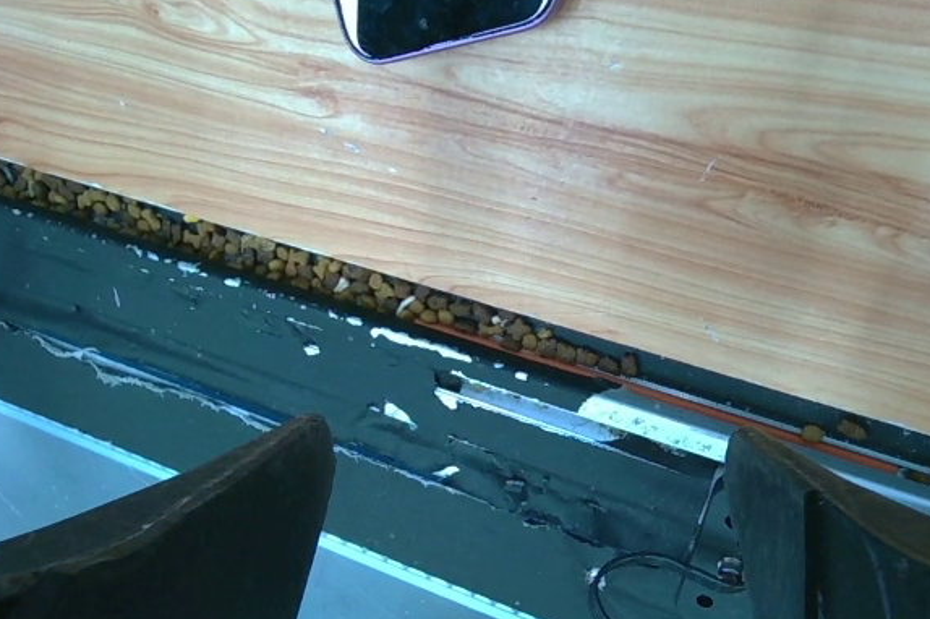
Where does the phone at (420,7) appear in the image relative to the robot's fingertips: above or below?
above
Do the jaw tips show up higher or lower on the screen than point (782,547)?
higher
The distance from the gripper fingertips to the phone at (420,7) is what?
approx. 12.9 cm
